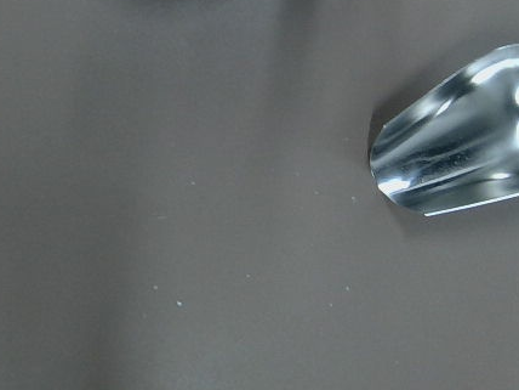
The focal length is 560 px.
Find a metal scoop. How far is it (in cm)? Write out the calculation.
Position in the image: (496, 134)
Edges: (464, 67), (497, 200)
Size in pixels = √((497 - 464)² + (200 - 67)²) = 137 px
True size ≈ 9.1 cm
Depth = focal length × true size / size in pixels = 560 × 9.1 / 137 = 37.2 cm
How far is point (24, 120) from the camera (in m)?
0.39
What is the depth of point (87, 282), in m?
0.38
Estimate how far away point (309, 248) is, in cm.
38.8
